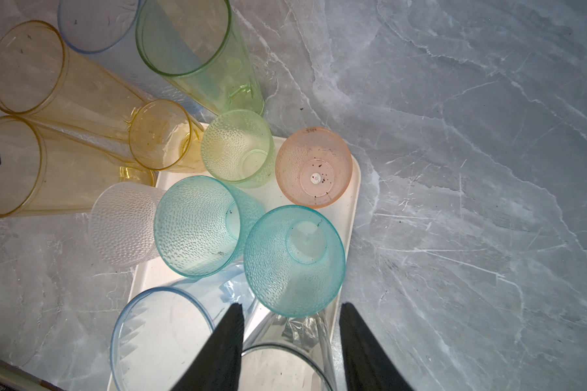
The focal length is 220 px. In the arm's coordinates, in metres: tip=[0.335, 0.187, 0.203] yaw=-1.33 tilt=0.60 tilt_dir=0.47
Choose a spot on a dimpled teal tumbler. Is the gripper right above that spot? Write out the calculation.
Dimpled teal tumbler: pixel (294, 259)
Spot straight below the gripper: (308, 271)
Error right in the image: about -0.010 m
Error up in the image: about 0.008 m
Image right, in the arm's axes = (cos(yaw), sin(yaw)) = (cos(-1.33), sin(-1.33)) = (0.238, -0.971)
Image up, in the arm's axes = (-sin(yaw), cos(yaw)) = (0.971, 0.238)
Move = error right * image right + error up * image up = -0.010 * (0.238, -0.971) + 0.008 * (0.971, 0.238) = (0.005, 0.012) m
Goal = tip + move = (0.335, 0.187) + (0.005, 0.012) = (0.340, 0.199) m
Length of the move = sqrt(0.005^2 + 0.012^2) = 0.013 m
Lined up (within 0.02 m)? 0.013 < 0.02, so yes
